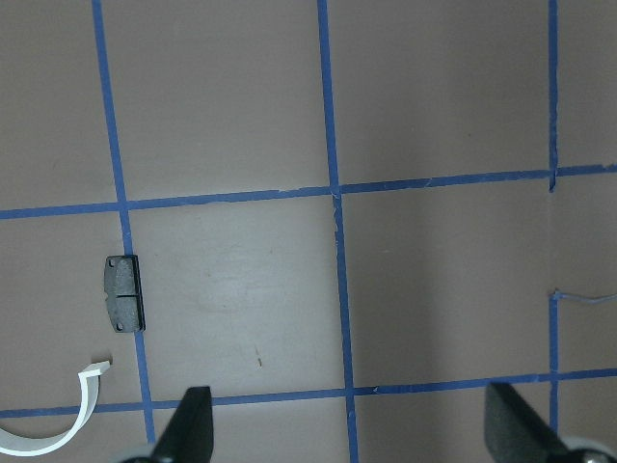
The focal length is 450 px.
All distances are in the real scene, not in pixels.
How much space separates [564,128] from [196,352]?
1.591 ft

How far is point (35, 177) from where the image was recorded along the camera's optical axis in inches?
19.44

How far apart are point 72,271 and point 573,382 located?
1.988 feet

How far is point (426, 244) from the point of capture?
51.0 centimetres

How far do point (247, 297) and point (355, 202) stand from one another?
16.5cm

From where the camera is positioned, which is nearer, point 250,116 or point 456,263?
point 250,116

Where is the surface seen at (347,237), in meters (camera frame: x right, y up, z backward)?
(0.035, -0.006, -0.507)

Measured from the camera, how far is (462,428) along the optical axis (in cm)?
55.4

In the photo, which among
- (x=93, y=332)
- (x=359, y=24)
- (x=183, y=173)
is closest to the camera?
(x=359, y=24)

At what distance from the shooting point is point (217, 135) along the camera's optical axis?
0.486 metres

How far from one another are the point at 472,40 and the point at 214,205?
1.068ft

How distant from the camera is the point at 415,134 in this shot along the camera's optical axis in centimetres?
48.7

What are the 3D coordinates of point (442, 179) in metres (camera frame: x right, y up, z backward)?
(0.138, 0.057, -0.496)

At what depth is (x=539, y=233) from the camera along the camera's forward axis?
50.9 centimetres

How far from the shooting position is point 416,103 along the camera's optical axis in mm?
480

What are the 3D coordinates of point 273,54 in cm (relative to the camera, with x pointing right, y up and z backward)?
(-4.5, 18.5, -47.0)

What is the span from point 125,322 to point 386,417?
0.330m

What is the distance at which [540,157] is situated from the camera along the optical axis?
1.615 ft

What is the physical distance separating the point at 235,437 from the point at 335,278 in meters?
0.236

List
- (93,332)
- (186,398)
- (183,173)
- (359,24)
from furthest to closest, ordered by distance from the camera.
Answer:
(93,332), (183,173), (359,24), (186,398)

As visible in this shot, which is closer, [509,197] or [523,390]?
[509,197]

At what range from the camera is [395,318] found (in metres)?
0.526

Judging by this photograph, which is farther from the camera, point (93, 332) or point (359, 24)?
point (93, 332)
